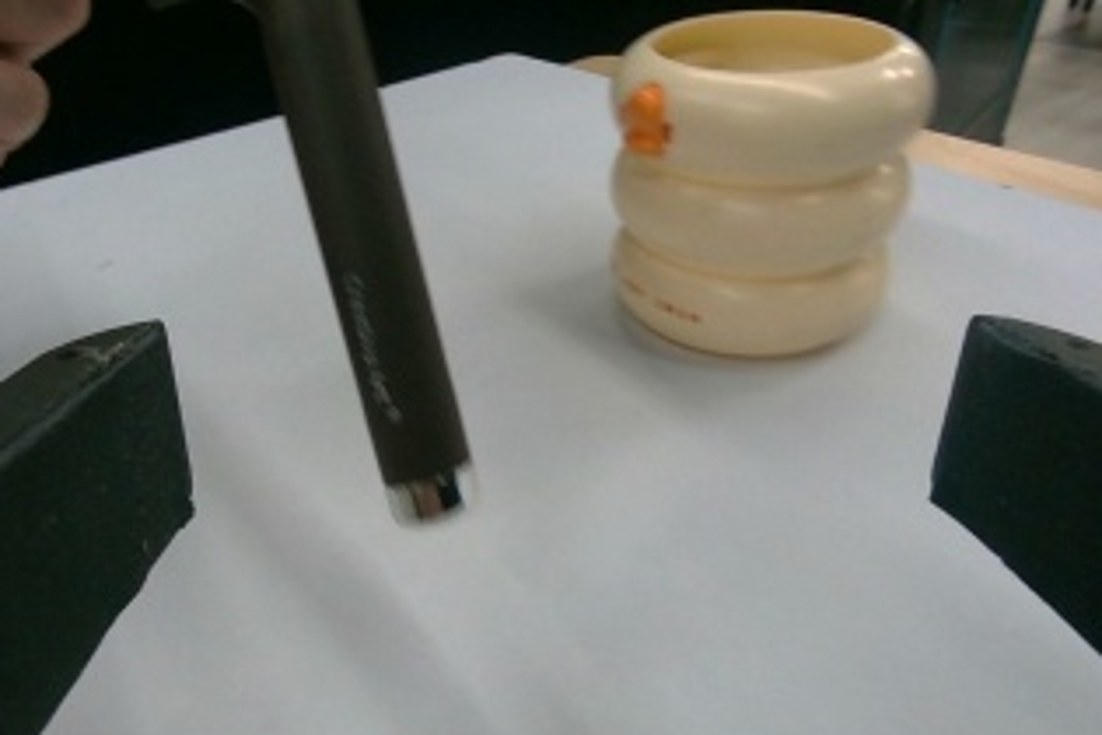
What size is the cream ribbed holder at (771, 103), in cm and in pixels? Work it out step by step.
Real size ~ 13.1 cm
Edge pixels: (773, 12), (773, 355)
Apparent size = 355 - 12 = 343 px
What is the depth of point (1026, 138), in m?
2.19
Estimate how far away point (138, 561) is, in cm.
8.0
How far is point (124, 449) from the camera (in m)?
0.08
